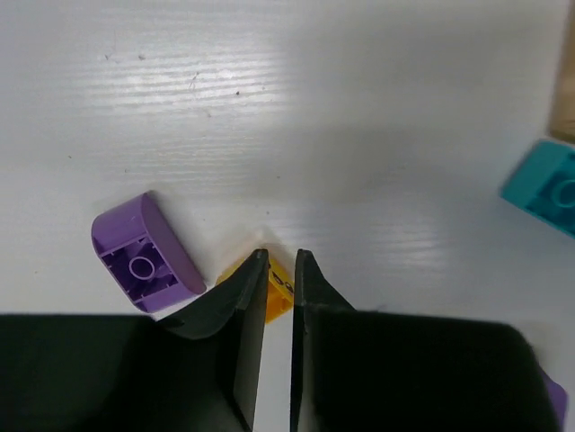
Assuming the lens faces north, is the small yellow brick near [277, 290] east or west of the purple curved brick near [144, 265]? east
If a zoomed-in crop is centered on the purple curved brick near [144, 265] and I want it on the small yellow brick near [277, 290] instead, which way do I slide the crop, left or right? right
